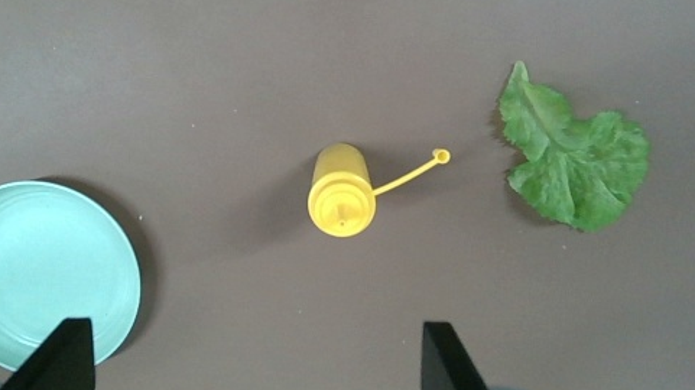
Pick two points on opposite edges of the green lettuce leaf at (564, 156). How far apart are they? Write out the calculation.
True size ≈ 14.0 cm
Edges: (503, 124), (635, 193)
Size in pixels = √((635 − 503)² + (193 − 124)²) = 149 px
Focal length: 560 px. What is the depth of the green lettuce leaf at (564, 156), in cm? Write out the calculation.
Distance = focal length × true size ÷ size in pixels = 560 × 14.0 ÷ 149 = 52.6 cm
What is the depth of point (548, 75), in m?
0.510
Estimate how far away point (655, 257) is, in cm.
52.7
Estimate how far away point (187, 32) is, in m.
0.521
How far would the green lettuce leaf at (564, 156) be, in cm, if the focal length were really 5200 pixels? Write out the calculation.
Distance = focal length × true size ÷ size in pixels = 5200 × 14.0 ÷ 149 = 488.6 cm
